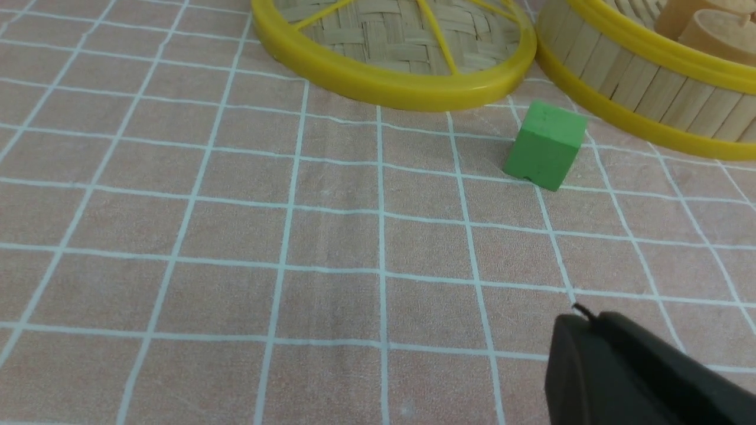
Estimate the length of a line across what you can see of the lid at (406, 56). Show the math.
Actual size ≈ 21.0 cm
Edges: (271, 56), (534, 56)
Apparent size = 534 - 271 = 263 px
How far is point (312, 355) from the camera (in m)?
0.237
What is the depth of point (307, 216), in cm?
29.6
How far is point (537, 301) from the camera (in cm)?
28.0
